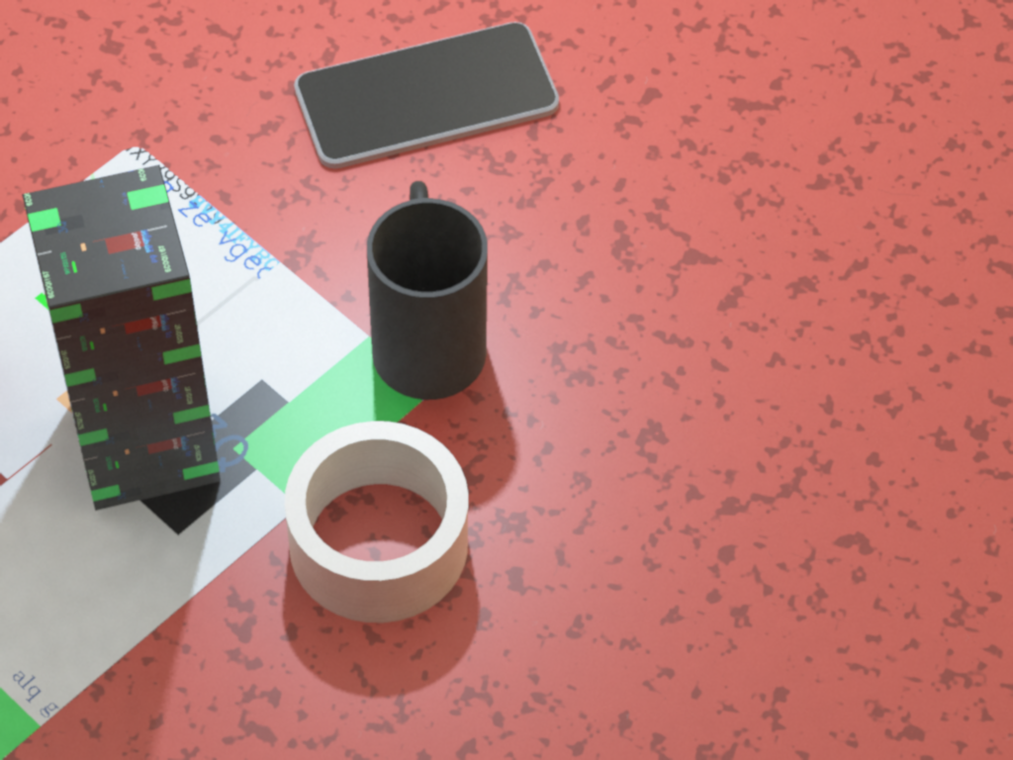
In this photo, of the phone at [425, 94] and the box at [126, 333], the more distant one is the phone.
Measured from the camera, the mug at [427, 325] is 1.5 m away.
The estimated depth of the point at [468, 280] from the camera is 1.4 m.
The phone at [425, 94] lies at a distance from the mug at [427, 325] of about 0.2 m.
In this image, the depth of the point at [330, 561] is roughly 1.4 m.
